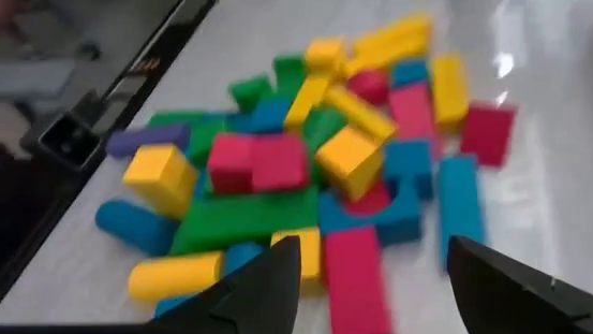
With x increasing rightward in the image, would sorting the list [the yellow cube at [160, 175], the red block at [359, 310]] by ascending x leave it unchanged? yes
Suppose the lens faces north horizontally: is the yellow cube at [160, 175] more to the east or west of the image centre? west
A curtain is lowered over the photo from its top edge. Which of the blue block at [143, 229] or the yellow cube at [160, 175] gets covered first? the yellow cube
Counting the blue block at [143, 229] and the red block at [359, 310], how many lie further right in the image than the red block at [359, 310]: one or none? none
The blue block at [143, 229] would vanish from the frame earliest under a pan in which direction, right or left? right
